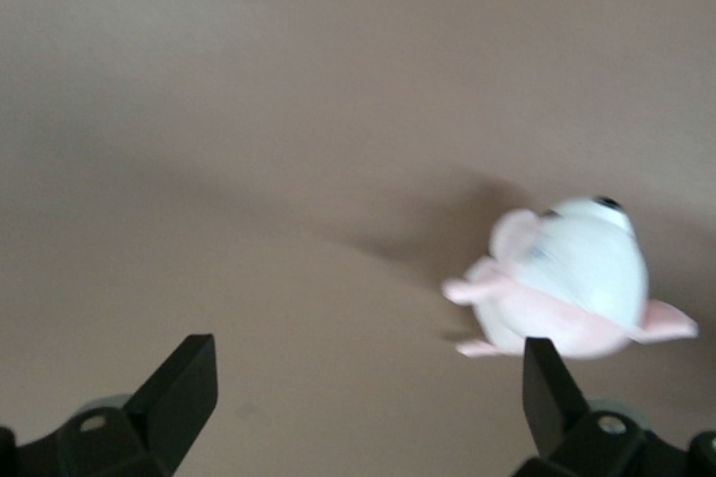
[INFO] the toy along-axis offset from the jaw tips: 159 mm.
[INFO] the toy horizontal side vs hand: Right.
